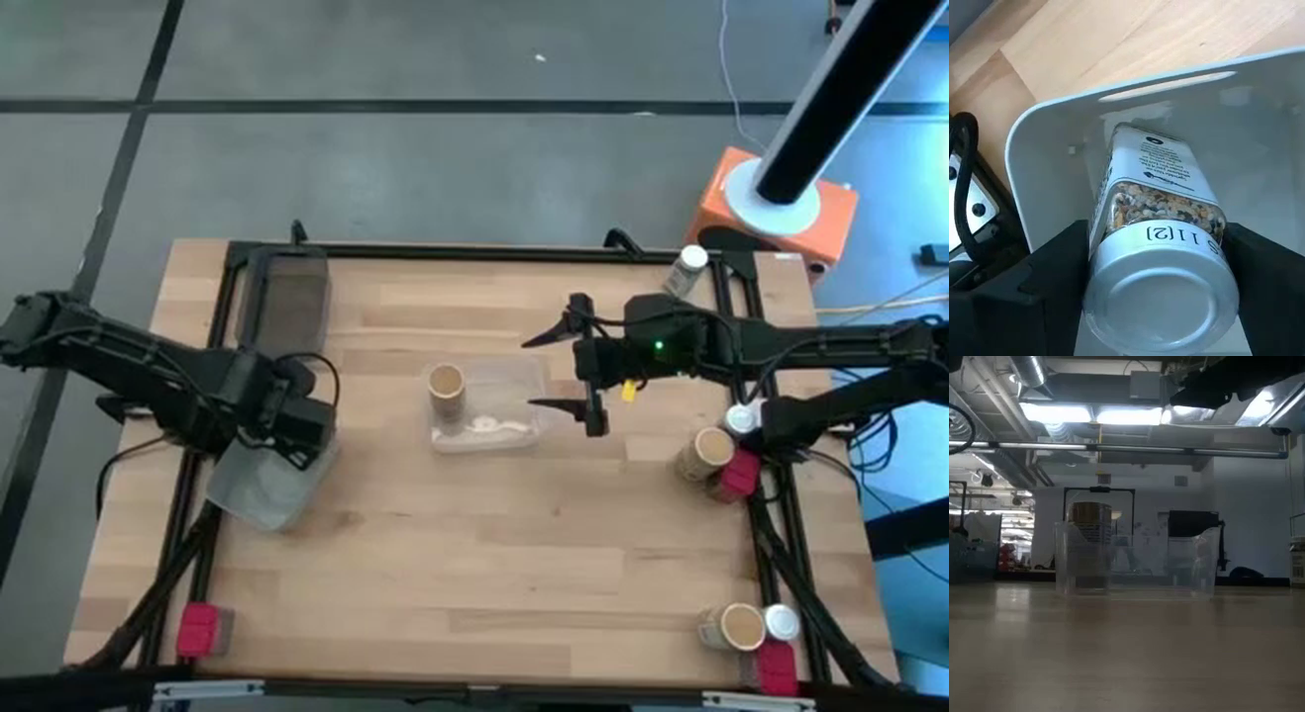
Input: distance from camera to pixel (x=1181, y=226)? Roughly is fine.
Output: 93 mm
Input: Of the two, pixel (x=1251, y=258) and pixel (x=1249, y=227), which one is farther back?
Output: Pixel (x=1249, y=227)
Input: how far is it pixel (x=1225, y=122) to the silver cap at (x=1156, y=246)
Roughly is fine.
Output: 131 mm
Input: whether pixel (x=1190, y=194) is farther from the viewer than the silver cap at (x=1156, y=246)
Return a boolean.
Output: True
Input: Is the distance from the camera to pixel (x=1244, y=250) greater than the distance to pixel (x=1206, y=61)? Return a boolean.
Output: False
